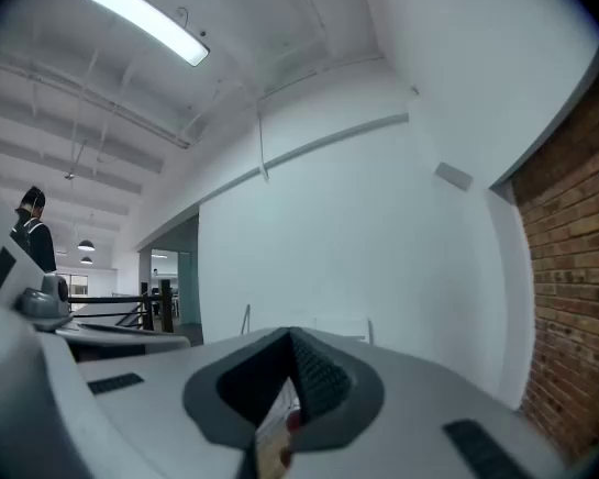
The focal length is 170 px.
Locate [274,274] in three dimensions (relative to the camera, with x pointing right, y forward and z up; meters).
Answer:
(-0.186, 1.206, -0.257)

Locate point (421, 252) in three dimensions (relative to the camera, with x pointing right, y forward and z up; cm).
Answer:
(68.9, 82.6, -6.8)

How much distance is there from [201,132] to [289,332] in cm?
295.6

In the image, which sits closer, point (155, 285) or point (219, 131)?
point (219, 131)

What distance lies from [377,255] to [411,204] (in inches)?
14.49

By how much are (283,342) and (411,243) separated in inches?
39.49

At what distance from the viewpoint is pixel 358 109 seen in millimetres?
1067

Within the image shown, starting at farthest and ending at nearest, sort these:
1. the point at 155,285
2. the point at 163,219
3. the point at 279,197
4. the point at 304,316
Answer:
the point at 155,285
the point at 163,219
the point at 279,197
the point at 304,316

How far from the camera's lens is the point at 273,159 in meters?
1.321

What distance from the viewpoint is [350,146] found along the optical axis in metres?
1.100

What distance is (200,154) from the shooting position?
75.55 inches

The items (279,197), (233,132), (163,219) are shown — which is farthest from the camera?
(163,219)

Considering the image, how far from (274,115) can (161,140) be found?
2.231 metres

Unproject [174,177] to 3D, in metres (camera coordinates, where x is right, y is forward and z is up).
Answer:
(-2.023, 2.219, 1.026)

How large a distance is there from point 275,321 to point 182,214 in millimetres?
1887

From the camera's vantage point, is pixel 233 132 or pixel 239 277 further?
pixel 233 132

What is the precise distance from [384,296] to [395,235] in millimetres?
355

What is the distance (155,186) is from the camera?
2635 mm

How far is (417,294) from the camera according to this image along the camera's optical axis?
0.798 metres

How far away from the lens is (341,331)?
90.9 cm

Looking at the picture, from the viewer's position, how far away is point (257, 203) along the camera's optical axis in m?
1.380

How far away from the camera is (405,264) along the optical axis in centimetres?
85.6

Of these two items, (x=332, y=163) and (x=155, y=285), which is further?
(x=155, y=285)
